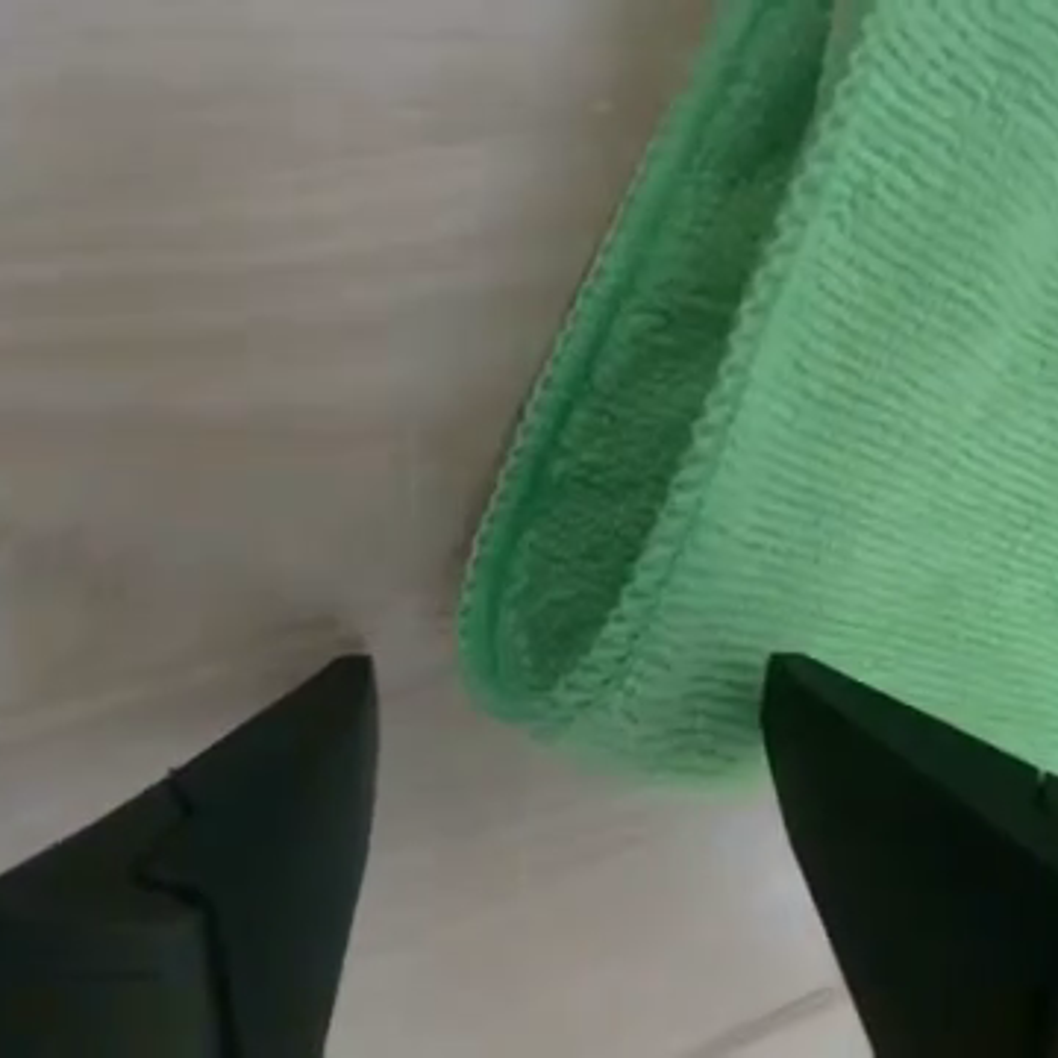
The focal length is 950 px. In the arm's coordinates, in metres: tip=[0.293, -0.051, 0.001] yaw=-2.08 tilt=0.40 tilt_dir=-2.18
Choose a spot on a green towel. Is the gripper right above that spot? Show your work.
Green towel: at (968, 436)
Spot straight below the gripper: (577, 704)
Offset right in the image: about 0.060 m
Offset up in the image: about 0.024 m
Image right, in the arm's axes = (cos(yaw), sin(yaw)) = (cos(-2.08), sin(-2.08)) = (-0.487, -0.873)
Image up, in the arm's axes = (-sin(yaw), cos(yaw)) = (0.873, -0.487)
Move = offset right * image right + offset up * image up = 0.060 * (-0.487, -0.873) + 0.024 * (0.873, -0.487) = (-0.008, -0.064) m
New position = tip + move = (0.293, -0.051) + (-0.008, -0.064) = (0.285, -0.115) m
Length of the move = sqrt((-0.008)^2 + (-0.064)^2) = 0.064 m
Lined up (within 0.02 m)? 0.064 >= 0.02, so no
